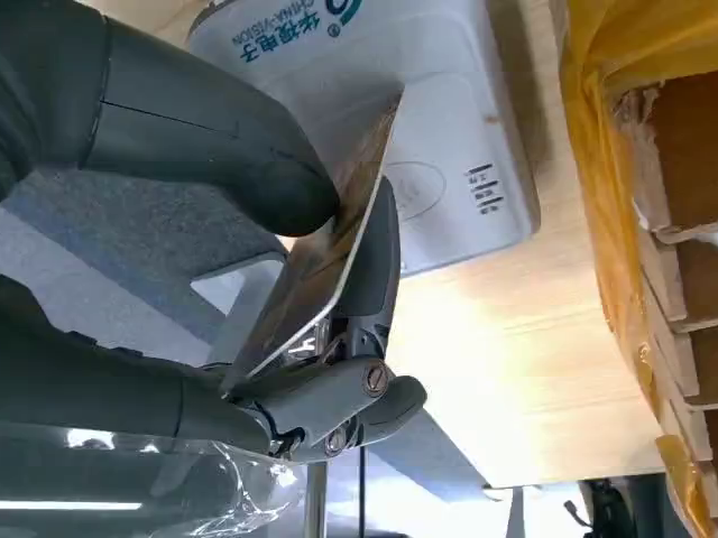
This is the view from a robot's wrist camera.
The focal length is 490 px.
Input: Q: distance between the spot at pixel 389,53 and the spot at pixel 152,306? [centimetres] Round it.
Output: approximately 173 centimetres
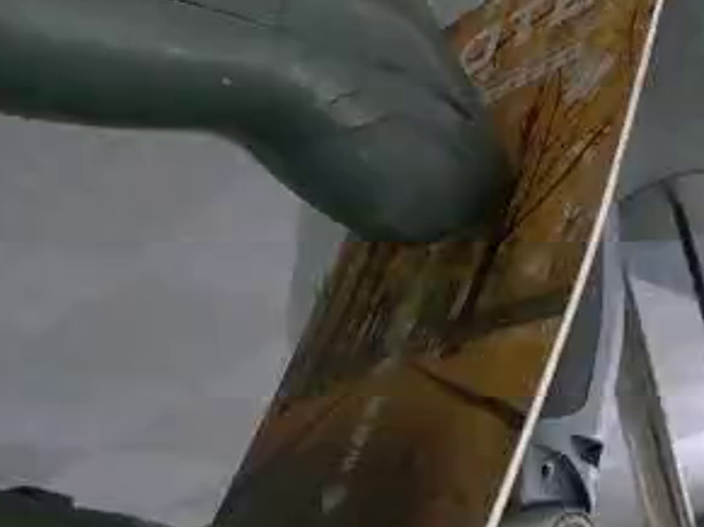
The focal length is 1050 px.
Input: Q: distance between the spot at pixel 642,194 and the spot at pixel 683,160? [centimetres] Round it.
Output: approximately 12 centimetres
